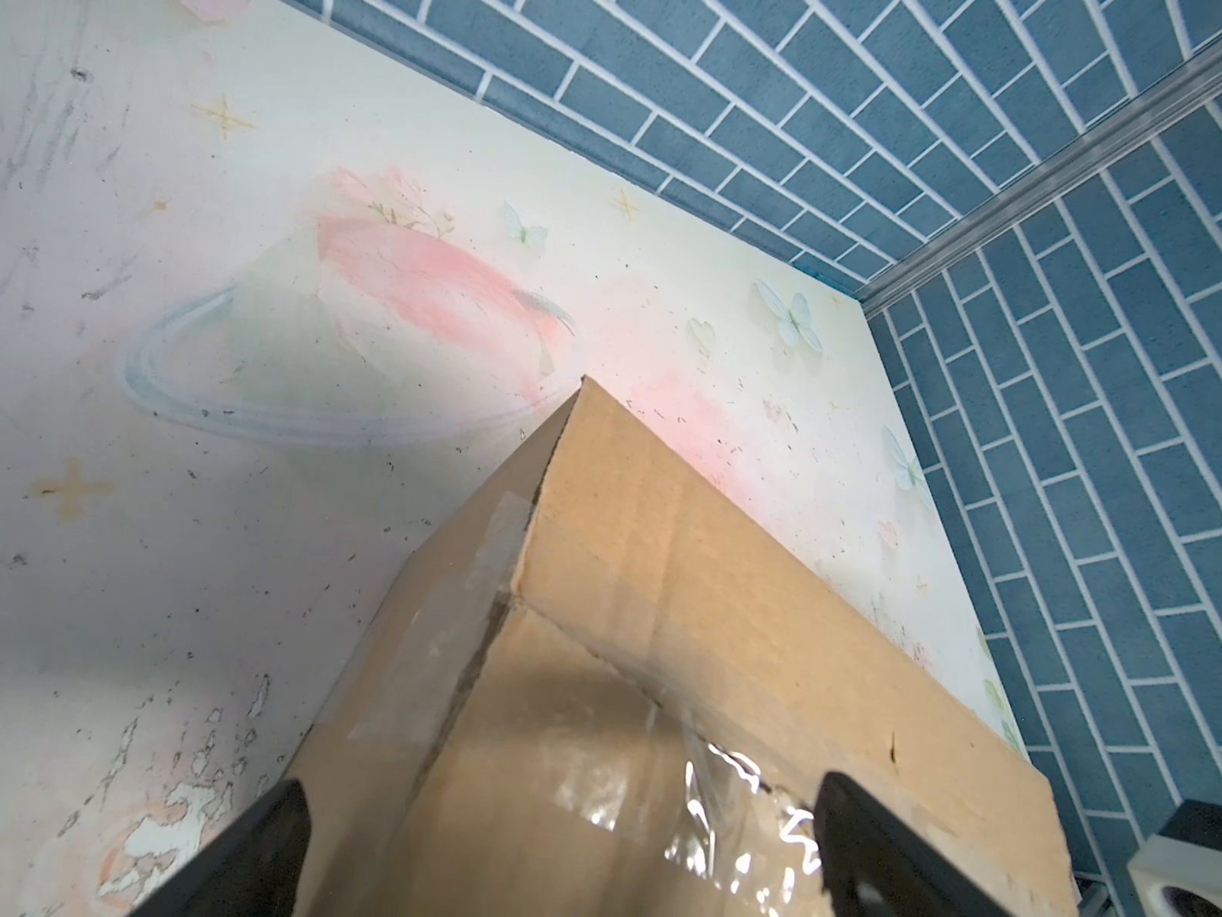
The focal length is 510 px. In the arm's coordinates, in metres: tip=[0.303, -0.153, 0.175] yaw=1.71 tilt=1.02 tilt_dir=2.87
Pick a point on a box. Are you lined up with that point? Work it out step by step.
Box: at (677, 636)
Where the gripper would land, going straight down: (544, 799)
Offset right in the image ≈ 0.037 m
Offset up in the image ≈ 0.031 m
Image right, in the arm's axes = (cos(yaw), sin(yaw)) = (cos(1.71), sin(1.71)) = (-0.139, 0.990)
Image up, in the arm's axes = (-sin(yaw), cos(yaw)) = (-0.990, -0.139)
Move = offset right · image right + offset up · image up = 0.037 · (-0.139, 0.990) + 0.031 · (-0.990, -0.139) = (-0.036, 0.032) m
New position = tip + move = (0.303, -0.153) + (-0.036, 0.032) = (0.267, -0.121) m
Length of the move = √((-0.036)² + 0.032²) = 0.048 m
Lined up (within 0.02 m)? 0.048 ≥ 0.02, so no
